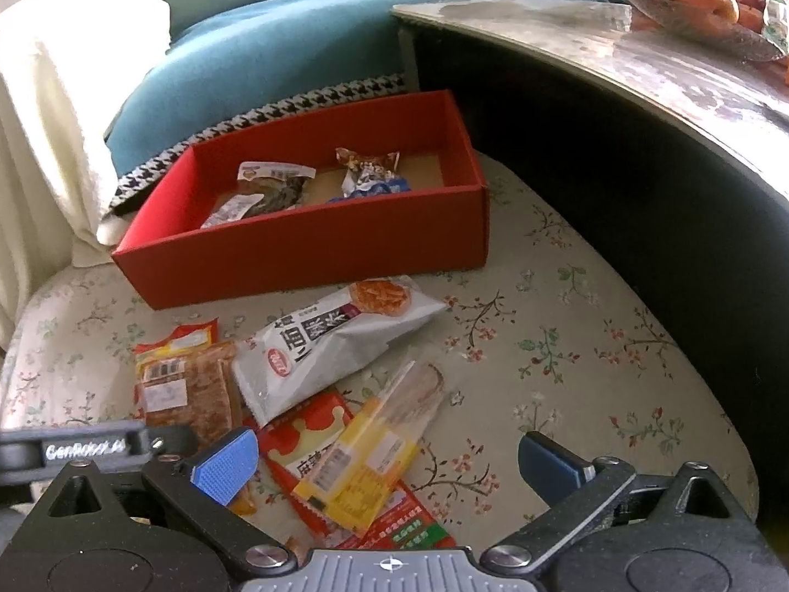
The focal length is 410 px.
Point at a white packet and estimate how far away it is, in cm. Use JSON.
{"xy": [331, 342], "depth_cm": 23.8}
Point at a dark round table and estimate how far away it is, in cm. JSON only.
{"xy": [638, 150], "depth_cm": 18.8}
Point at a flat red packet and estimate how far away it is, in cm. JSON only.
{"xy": [303, 436], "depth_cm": 23.0}
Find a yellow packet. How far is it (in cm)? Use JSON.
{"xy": [369, 457], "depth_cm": 21.2}
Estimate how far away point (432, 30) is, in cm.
31.1
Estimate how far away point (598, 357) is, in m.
0.241
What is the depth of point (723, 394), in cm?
20.3
